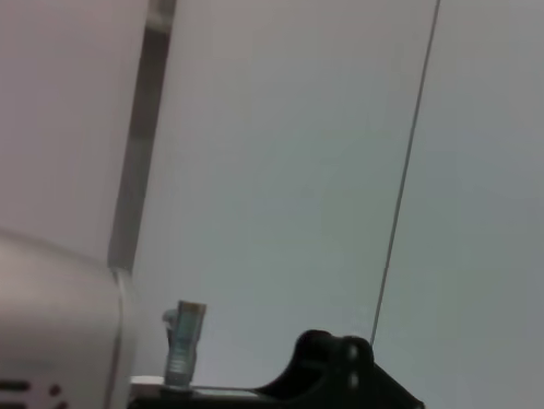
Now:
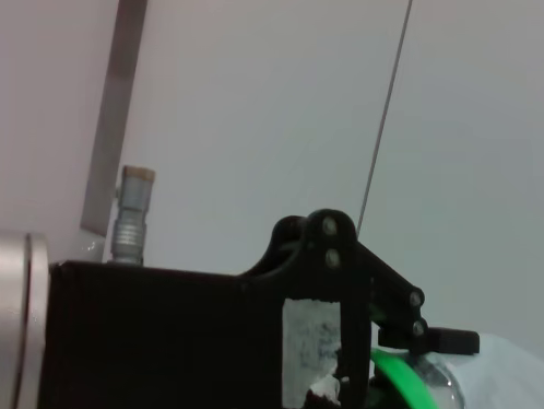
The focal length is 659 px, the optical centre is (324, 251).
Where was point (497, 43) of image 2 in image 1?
[515, 110]
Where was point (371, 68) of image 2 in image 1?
[390, 134]
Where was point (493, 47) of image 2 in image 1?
[511, 115]
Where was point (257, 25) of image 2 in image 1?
[275, 93]
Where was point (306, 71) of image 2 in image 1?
[325, 137]
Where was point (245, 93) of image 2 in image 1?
[265, 158]
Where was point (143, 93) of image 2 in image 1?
[164, 158]
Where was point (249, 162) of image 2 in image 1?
[271, 225]
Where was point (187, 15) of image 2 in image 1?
[206, 84]
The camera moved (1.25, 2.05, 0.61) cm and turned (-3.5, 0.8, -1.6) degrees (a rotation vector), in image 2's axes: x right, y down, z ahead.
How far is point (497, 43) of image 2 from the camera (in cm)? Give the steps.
In image 1: (515, 110)
Lens distortion: small
Without the rotation = (515, 110) rotated by (3.5, -0.8, 1.6) degrees = (512, 73)
Disparity in y = 73 - 43 = 30 px
Pixels from centre = 73 - 251 = -178 px
Depth = (focal length * move down - pixels from centre * move ahead) / disparity = (659 * 2.05 - (-178) * 0.61) / 30 = (1350.95 - (-108.58)) / 30 = 1459.53 / 30 = 48.7 cm
